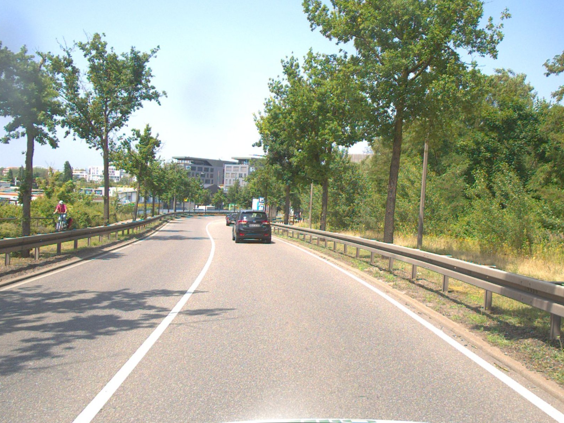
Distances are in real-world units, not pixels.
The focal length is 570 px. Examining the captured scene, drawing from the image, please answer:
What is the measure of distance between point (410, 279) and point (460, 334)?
526 cm

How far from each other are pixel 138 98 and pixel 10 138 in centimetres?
1343

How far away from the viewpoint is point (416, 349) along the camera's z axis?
639cm

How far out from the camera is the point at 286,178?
3974cm

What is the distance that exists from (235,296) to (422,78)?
28.5ft

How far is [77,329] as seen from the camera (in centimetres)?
750

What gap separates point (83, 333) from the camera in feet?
23.9

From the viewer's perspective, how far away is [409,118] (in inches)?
662

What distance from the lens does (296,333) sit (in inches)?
285

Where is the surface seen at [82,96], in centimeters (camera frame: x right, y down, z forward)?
(-941, -519, 2720)

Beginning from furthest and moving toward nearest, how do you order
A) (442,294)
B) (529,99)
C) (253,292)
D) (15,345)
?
(529,99), (253,292), (442,294), (15,345)

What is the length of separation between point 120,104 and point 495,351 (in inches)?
970

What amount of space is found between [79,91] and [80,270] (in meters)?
14.9

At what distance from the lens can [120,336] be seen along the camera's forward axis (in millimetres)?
7018

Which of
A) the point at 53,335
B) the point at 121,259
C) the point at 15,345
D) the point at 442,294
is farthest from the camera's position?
the point at 121,259

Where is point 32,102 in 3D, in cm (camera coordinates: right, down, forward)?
(-694, -291, 1611)

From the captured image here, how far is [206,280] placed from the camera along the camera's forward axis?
12784mm

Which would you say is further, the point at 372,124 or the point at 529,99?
the point at 529,99

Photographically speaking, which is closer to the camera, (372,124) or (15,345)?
(15,345)

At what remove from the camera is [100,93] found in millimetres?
28257

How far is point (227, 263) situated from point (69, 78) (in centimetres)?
1515

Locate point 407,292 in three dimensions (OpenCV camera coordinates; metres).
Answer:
(2.35, 1.44, 10.61)

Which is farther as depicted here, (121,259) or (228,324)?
(121,259)
